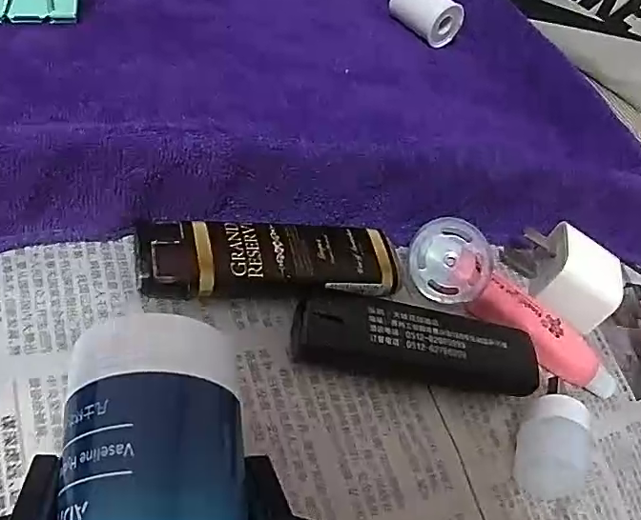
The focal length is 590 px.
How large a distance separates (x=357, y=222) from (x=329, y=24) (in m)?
0.144

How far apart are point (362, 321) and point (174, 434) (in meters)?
0.076

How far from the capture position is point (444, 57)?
30.2cm

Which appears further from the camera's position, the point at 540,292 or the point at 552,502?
the point at 540,292

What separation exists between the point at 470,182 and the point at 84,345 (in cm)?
13.0

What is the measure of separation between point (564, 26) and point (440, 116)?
0.201 metres

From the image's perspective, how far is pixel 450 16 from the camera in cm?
29.6

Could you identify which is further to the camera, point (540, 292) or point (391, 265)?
point (540, 292)

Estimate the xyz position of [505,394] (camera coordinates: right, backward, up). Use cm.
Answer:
(6.0, -17.6, -4.0)

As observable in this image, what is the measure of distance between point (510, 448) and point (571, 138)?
0.597 ft

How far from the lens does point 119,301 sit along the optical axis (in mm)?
147

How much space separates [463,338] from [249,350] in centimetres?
6.3

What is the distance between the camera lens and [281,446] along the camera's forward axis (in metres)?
0.139

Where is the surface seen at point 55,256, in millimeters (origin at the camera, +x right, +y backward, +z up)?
(-71, -148, 2)

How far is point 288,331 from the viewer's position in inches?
6.33

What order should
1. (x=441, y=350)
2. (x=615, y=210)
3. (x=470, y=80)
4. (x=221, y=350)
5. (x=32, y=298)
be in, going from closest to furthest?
(x=221, y=350)
(x=32, y=298)
(x=441, y=350)
(x=615, y=210)
(x=470, y=80)

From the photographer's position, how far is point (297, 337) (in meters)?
0.152

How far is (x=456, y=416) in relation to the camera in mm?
164

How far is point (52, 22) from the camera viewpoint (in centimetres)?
20.9

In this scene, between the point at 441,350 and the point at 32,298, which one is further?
the point at 441,350

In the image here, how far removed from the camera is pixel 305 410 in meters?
0.148

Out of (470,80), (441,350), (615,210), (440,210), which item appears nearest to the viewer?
(441,350)

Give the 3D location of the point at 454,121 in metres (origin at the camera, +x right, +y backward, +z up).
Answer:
(0.063, -0.258, 0.063)
